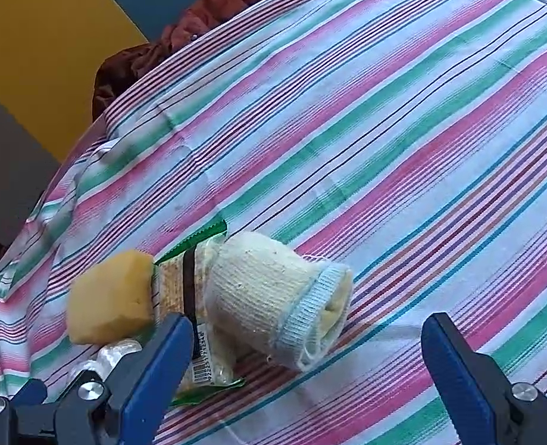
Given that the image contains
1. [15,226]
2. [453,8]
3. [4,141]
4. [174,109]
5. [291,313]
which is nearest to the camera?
[291,313]

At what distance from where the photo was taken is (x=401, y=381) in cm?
15.7

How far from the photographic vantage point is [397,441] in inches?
5.64

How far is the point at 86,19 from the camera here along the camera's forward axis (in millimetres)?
658

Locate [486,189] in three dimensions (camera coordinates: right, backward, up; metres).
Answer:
(0.118, -0.178, 0.018)

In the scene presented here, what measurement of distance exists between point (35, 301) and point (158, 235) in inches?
7.76

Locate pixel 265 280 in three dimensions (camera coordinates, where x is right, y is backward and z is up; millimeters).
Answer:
(-4, -173, -28)

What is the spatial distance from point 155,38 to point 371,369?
0.821 metres

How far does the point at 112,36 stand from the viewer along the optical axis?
2.302 ft

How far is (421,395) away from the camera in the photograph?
0.490 feet

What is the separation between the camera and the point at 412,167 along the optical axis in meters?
0.206

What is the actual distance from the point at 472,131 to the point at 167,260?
216 mm

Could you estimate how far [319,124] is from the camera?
25.9cm

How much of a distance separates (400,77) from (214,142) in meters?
0.161

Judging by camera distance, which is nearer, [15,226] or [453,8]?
[453,8]

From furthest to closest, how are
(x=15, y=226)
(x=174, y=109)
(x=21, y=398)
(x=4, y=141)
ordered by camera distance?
(x=15, y=226) → (x=4, y=141) → (x=174, y=109) → (x=21, y=398)

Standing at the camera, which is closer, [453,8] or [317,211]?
[317,211]

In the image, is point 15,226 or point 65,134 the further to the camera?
point 15,226

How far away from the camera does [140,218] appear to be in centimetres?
30.7

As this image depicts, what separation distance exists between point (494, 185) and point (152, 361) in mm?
188

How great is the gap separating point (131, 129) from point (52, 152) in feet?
2.139

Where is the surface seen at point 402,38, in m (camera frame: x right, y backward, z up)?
(0.104, -0.261, 0.153)

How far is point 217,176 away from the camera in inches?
11.09
